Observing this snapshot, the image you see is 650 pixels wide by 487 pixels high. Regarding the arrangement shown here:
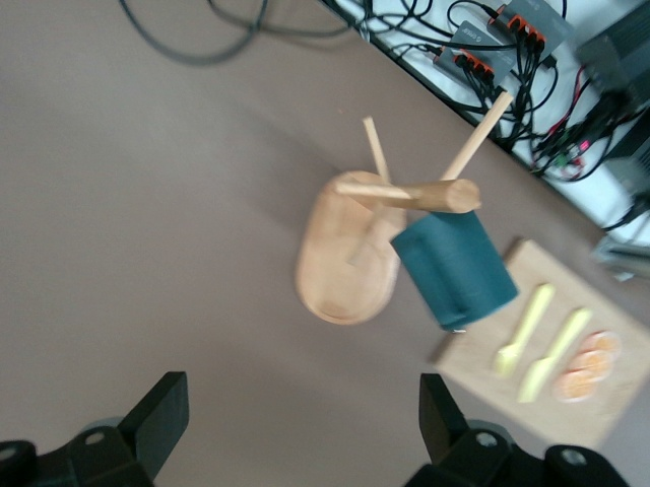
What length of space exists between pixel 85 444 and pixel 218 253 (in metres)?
0.447

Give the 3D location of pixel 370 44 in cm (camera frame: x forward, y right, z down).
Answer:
(53.7, 5.8, -28.0)

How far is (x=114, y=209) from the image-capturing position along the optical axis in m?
0.512

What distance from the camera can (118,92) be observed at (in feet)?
1.627

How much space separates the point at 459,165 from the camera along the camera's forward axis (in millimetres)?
310

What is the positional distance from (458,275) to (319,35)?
1.287 ft

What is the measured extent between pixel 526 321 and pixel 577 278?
0.109 m

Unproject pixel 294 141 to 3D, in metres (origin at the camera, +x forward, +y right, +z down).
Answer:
(0.537, -0.047, -0.145)

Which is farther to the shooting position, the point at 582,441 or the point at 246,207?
the point at 582,441

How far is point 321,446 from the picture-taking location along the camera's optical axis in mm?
598

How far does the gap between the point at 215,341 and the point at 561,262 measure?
1.777 ft

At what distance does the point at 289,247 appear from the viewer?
0.553 meters

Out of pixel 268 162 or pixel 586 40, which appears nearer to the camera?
pixel 268 162

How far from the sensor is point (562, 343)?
24.31 inches

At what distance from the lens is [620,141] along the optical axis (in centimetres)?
60.6

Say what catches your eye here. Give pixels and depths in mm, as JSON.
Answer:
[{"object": "cup", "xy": [454, 271], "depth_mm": 311}]

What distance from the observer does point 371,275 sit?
0.566 meters

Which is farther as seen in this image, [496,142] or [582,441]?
[582,441]
